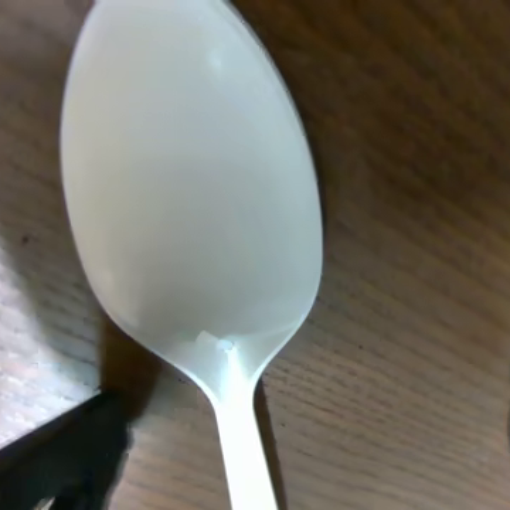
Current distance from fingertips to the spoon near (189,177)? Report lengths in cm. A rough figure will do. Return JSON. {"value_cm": 6}
